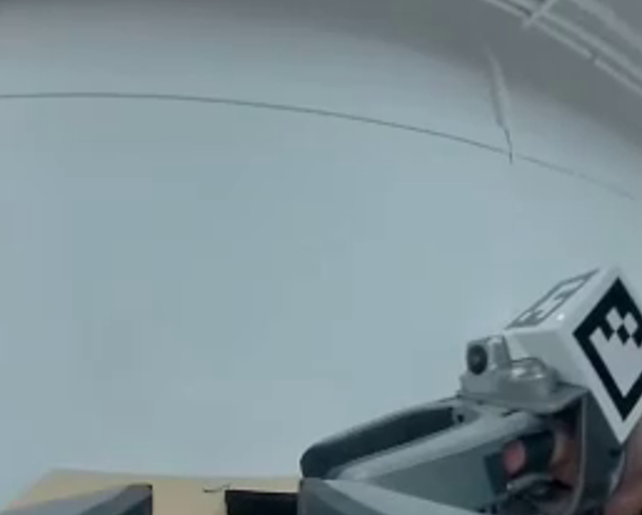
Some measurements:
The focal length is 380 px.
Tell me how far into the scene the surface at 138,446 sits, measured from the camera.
The camera is separated from the surface at 138,446 by 1.06 meters.

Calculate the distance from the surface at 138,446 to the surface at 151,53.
Straight-line distance, the surface at 138,446 to the surface at 151,53: 1.60 meters.

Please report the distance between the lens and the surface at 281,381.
From the lens, the surface at 281,381 is about 1.29 meters away.

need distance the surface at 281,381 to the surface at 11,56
The surface at 281,381 and the surface at 11,56 sit about 1.82 meters from each other.

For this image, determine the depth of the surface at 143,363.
Along the camera's viewing axis, the surface at 143,363 is 1.14 meters out.

